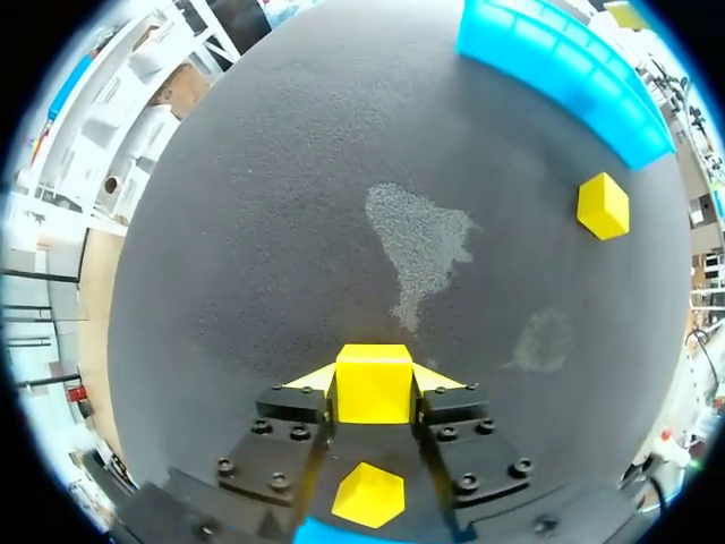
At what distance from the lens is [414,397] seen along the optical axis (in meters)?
0.09

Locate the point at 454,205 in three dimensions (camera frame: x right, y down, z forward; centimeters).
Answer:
(4.4, -3.9, 12.1)

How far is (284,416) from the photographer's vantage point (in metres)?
0.07

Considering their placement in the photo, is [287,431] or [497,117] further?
[497,117]

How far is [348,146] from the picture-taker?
0.418 ft

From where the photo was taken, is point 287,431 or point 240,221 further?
point 240,221

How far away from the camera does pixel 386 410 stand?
0.09m

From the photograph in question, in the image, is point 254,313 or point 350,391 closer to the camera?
point 350,391

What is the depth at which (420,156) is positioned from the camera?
0.408ft

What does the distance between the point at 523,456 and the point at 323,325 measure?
16.6 centimetres

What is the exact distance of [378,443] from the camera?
4.48 inches

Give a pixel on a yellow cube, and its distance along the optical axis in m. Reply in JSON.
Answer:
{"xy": [373, 382], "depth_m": 0.089}

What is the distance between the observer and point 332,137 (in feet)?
0.42

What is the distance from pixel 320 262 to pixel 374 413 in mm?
79

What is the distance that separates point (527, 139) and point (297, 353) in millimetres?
204

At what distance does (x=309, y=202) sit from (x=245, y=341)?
0.294 ft

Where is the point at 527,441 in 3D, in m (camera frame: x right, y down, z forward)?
(0.104, 0.111, 0.107)

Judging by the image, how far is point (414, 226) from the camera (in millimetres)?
122
